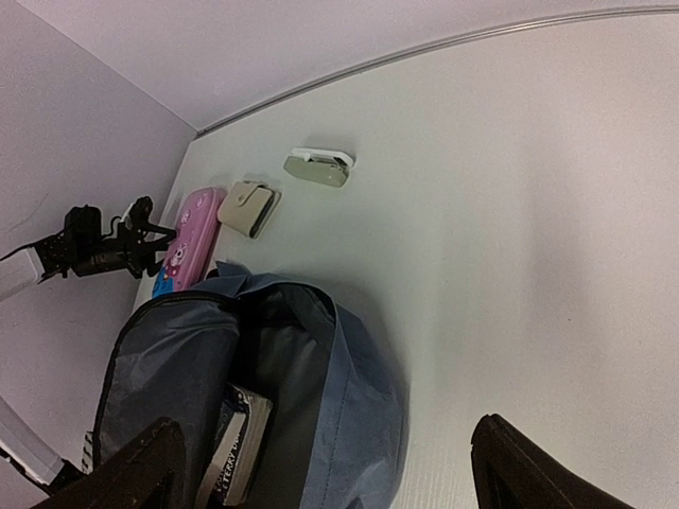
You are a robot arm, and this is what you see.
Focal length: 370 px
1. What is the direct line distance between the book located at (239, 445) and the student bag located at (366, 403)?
~6.5 inches
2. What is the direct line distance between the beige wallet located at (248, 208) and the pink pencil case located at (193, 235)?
~4.3 inches
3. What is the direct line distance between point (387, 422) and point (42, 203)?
~27.3 inches
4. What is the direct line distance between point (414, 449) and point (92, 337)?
~25.3 inches
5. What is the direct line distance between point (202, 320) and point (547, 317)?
~13.3 inches
